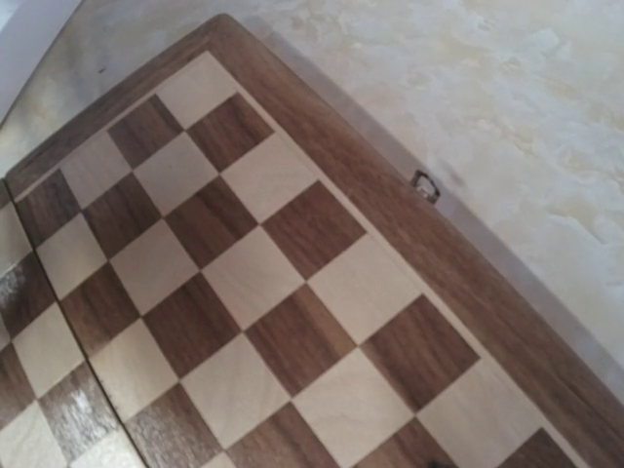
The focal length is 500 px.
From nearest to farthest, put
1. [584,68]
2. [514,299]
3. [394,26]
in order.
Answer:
[514,299], [584,68], [394,26]

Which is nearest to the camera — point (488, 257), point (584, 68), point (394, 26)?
point (488, 257)

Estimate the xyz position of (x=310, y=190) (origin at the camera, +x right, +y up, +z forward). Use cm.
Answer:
(0.1, 1.7, 19.6)

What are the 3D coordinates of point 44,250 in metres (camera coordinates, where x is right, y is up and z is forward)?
(-0.119, -0.007, 0.209)

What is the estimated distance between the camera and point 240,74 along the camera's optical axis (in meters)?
0.225

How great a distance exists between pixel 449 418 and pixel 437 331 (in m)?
0.030

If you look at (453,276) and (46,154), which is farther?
(46,154)

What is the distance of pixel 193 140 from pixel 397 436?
14.7 cm

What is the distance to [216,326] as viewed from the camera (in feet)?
0.599

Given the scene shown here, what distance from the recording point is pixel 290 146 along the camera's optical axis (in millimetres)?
206

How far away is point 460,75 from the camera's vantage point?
0.764ft

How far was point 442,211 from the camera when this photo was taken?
210 millimetres

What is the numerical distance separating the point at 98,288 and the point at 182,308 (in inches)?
1.59

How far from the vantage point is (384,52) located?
24.6 centimetres

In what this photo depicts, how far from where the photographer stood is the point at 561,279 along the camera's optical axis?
0.622ft

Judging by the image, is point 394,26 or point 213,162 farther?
point 394,26

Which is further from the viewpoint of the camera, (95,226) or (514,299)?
(95,226)

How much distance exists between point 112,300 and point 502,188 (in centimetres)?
17.1

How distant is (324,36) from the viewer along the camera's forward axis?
257 millimetres

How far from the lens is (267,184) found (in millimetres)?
201

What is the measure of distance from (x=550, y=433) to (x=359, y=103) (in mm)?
166

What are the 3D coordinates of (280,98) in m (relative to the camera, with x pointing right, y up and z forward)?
(-0.012, 0.060, 0.216)

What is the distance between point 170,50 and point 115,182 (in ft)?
0.252
